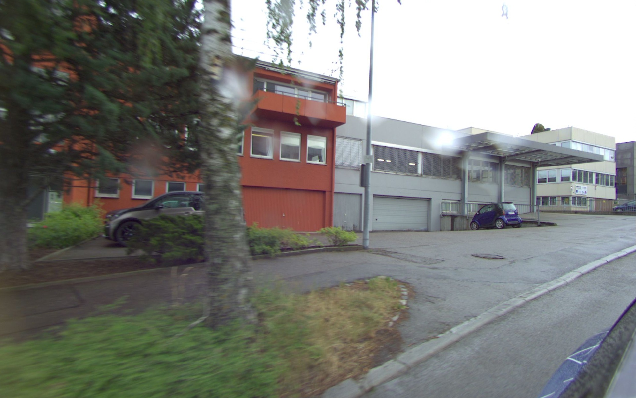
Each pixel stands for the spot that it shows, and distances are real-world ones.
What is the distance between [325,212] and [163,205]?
12.4 metres

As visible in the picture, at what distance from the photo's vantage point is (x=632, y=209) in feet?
98.0

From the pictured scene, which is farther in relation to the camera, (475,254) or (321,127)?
(321,127)

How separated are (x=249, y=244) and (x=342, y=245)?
8.85 ft

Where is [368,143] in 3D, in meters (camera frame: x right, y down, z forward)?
(3.87, -3.52, 23.10)

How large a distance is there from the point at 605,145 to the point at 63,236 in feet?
192

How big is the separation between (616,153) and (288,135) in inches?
1867

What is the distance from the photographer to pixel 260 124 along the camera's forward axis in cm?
1892

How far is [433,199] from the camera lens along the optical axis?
83.3 feet

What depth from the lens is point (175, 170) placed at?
6373 millimetres

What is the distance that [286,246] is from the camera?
797 centimetres

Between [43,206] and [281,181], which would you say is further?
[281,181]

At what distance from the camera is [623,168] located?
46.7 meters

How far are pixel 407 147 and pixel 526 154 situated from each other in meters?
10.8

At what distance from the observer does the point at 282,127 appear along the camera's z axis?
64.0ft

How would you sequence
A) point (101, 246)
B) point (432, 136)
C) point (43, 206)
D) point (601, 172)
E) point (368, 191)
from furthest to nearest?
point (601, 172) > point (432, 136) > point (368, 191) > point (43, 206) > point (101, 246)

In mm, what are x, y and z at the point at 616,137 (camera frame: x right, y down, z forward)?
(39446, -7274, 42774)

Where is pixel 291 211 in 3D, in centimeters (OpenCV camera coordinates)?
(-136, 93, 1980)

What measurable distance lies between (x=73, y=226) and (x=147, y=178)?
26.8 feet

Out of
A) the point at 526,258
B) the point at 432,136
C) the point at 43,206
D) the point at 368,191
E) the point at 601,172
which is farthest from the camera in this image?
the point at 601,172

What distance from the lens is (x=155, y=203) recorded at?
10.5 meters

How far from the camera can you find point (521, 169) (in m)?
30.1

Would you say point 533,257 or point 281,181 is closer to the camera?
point 533,257
